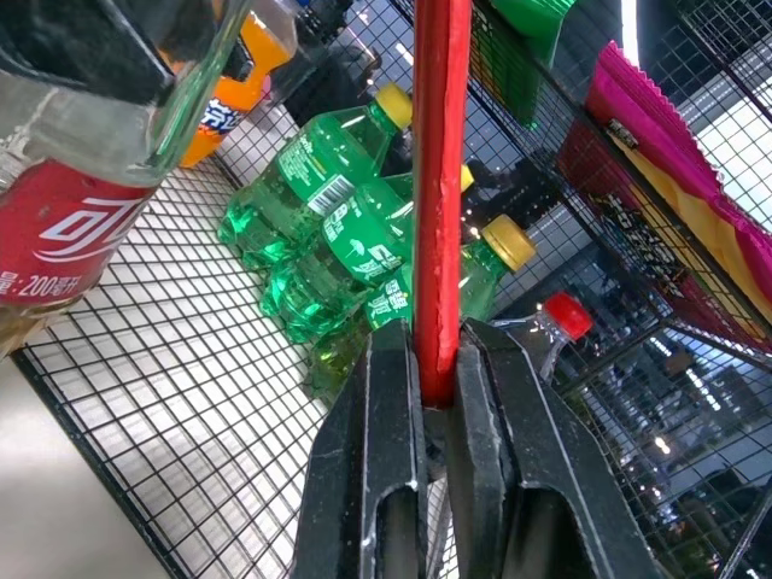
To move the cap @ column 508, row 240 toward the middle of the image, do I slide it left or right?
left
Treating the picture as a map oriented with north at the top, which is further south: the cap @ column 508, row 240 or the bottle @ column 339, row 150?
the cap
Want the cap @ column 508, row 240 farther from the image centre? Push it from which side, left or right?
left
